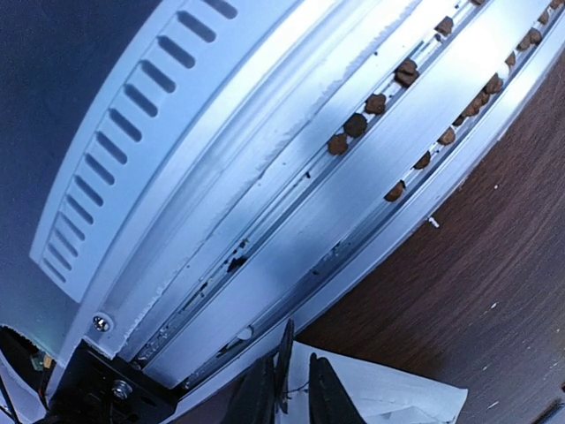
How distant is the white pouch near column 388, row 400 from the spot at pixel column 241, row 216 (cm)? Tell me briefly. Around 10.6 centimeters.
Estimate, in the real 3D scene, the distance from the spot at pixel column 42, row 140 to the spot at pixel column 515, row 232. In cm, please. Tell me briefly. roughly 22.0 centimeters
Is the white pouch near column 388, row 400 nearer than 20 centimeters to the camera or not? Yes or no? Yes
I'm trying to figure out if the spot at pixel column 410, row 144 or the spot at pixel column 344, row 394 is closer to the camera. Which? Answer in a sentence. The spot at pixel column 344, row 394 is the nearer one.
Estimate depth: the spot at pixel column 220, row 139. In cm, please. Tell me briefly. 10.0 centimeters, roughly.
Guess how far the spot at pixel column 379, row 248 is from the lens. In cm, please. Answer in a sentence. It's roughly 11.5 centimeters from the lens.
